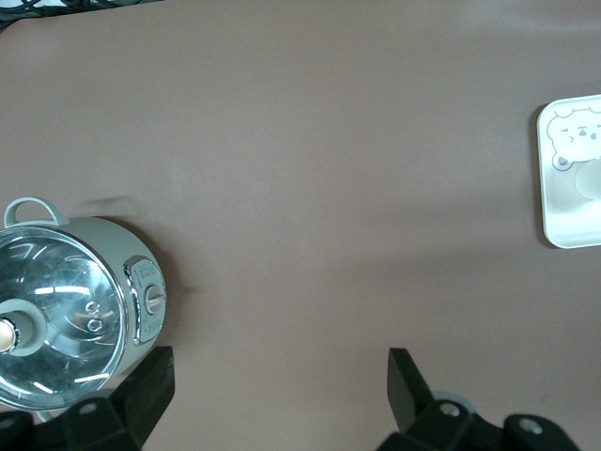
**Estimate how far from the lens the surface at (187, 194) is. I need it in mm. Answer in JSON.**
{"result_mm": 573}

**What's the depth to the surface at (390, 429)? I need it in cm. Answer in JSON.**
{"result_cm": 59.2}

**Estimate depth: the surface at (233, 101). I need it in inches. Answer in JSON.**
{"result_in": 22.0}

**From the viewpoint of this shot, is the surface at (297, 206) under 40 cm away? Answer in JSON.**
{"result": false}

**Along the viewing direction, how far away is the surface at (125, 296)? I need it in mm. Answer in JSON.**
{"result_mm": 455}

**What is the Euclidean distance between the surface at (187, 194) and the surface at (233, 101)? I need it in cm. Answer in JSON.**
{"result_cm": 16.1}

